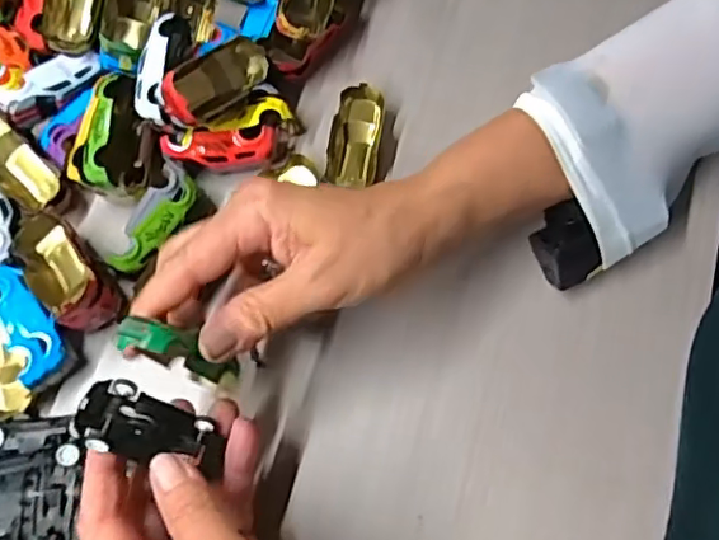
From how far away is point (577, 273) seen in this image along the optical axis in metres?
0.371

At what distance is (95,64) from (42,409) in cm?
19.5

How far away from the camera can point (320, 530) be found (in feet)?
1.147

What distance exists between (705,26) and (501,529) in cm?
27.8

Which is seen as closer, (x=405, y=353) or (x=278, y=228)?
(x=278, y=228)

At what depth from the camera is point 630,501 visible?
1.126 feet

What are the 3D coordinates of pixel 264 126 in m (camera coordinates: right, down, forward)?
(-0.052, -0.080, 0.399)

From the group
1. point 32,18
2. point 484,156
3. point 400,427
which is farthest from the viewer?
point 32,18

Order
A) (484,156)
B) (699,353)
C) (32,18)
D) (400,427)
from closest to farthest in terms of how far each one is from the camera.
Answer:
(699,353) < (484,156) < (400,427) < (32,18)

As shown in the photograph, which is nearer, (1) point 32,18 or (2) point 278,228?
(2) point 278,228

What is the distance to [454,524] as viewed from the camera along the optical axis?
351 mm

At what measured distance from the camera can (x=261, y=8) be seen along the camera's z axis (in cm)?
42.5

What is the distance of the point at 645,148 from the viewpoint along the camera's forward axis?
352 millimetres

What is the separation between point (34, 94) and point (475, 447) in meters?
0.304

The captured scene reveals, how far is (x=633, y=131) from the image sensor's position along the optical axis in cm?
34.5

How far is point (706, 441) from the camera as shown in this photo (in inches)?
10.30

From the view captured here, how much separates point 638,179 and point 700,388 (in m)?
0.125

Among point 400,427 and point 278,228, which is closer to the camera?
point 278,228

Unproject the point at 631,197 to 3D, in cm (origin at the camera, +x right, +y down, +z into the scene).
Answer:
(14.2, -3.8, 35.5)

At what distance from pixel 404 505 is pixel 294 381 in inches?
3.34

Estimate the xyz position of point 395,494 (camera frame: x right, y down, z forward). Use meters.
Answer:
(0.019, 0.112, 0.356)

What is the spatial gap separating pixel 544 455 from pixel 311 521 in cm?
12.1

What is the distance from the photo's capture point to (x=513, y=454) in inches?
14.16
